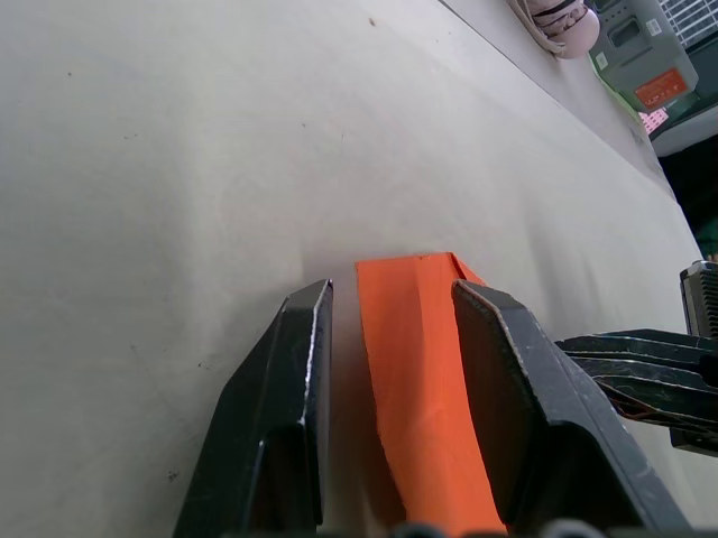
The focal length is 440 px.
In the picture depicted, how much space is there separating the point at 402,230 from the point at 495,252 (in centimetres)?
5.9

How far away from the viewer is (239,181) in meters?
0.106

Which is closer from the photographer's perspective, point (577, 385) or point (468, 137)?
point (577, 385)

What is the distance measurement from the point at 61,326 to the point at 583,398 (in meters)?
0.081

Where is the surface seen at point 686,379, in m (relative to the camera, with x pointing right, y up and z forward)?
(0.109, -0.038, 0.145)

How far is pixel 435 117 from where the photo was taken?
19.1 cm

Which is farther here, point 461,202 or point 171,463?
point 461,202

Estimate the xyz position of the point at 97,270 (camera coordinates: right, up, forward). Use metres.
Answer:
(-0.046, -0.001, 0.078)

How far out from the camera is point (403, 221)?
0.146 metres

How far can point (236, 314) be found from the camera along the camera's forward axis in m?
0.093

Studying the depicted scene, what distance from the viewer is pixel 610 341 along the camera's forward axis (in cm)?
15.9

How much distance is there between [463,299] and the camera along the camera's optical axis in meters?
0.094

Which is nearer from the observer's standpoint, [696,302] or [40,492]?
[40,492]

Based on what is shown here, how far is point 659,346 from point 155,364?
0.533 ft

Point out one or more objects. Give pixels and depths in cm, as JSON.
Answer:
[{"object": "paper", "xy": [422, 381], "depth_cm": 11.0}]

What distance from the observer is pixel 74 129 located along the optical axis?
0.274 feet

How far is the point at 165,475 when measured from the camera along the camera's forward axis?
0.073 meters

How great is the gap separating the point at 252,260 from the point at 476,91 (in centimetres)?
18.4
